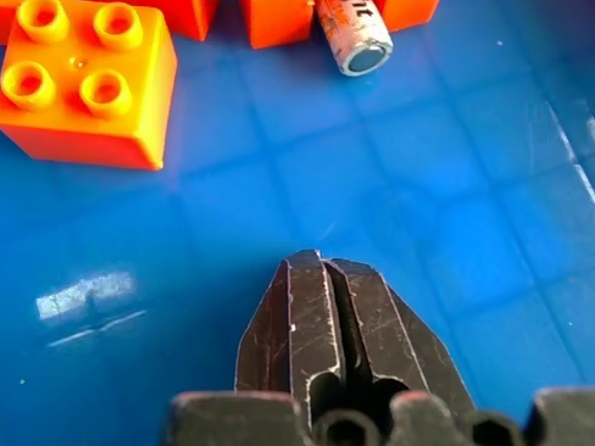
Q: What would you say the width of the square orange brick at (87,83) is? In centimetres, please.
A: Probably around 3.4 centimetres.
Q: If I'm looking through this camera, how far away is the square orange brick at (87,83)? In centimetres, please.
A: Around 9.2 centimetres.
